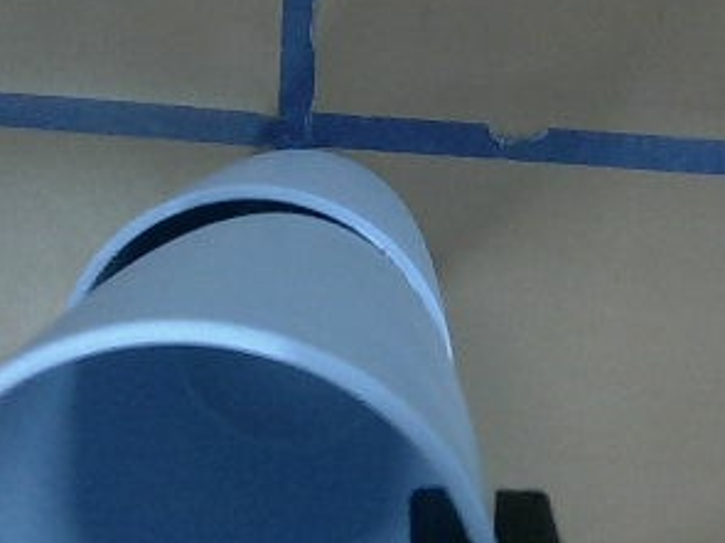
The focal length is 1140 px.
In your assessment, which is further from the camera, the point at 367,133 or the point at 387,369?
the point at 367,133

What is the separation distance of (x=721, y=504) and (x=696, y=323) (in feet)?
0.184

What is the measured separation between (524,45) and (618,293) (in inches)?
2.96

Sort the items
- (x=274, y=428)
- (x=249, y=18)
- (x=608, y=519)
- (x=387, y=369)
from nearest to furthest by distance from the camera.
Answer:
(x=387, y=369) → (x=274, y=428) → (x=249, y=18) → (x=608, y=519)

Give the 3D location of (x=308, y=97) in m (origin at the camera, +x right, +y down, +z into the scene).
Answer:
(-0.015, -0.049, 0.316)

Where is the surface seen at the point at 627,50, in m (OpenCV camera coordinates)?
(0.072, -0.060, 0.304)

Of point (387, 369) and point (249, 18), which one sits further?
point (249, 18)

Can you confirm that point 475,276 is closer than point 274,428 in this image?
No

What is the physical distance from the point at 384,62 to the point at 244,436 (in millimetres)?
117

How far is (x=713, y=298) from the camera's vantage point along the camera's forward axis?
321mm

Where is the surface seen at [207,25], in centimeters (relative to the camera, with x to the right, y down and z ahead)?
(-4.3, -6.8, 31.3)

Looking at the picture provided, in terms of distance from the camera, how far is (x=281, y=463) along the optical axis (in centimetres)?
24.0

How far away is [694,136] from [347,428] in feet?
0.436

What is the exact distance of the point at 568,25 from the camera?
11.94 inches

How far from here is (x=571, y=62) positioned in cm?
30.6

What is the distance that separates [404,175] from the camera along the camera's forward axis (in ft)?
1.048

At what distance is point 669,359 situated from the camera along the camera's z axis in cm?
32.8

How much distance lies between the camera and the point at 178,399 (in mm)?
236

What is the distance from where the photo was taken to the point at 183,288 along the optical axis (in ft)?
0.517

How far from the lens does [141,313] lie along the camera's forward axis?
0.143 metres

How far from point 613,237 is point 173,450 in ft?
0.487

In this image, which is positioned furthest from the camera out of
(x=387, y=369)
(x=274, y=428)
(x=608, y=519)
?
(x=608, y=519)

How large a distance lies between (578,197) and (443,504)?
17.7 cm
